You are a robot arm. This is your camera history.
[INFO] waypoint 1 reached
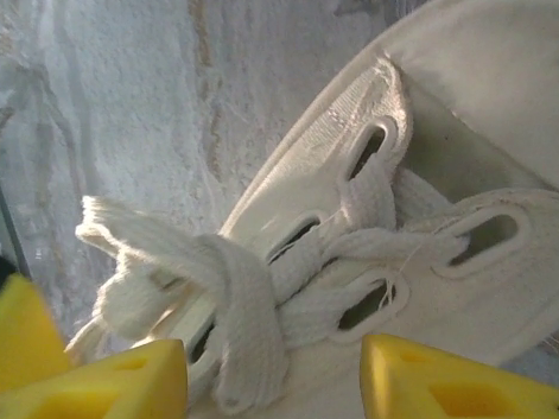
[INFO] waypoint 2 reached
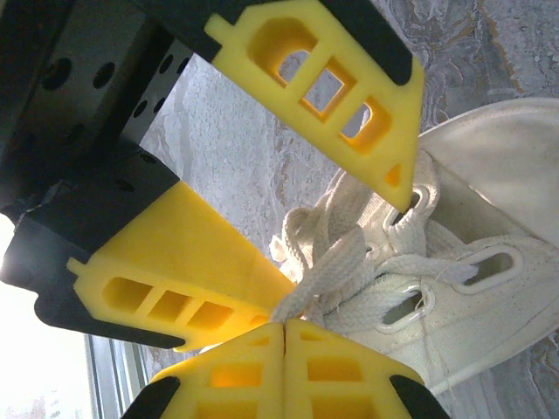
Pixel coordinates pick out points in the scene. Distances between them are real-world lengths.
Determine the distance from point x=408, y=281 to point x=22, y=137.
About 0.117 m.

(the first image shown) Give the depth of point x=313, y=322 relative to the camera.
About 0.117 m.

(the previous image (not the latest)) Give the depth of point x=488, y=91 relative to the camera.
About 0.109 m.

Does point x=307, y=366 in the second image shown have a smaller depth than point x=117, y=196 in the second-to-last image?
Yes.

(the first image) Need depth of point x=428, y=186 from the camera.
About 0.119 m.

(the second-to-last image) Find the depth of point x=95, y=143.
About 0.262 m.

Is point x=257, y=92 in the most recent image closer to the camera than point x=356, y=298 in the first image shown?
Yes.

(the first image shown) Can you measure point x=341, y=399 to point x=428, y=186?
About 0.057 m.

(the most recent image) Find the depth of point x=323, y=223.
About 0.122 m.

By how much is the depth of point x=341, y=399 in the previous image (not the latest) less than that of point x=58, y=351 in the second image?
0.224 m.

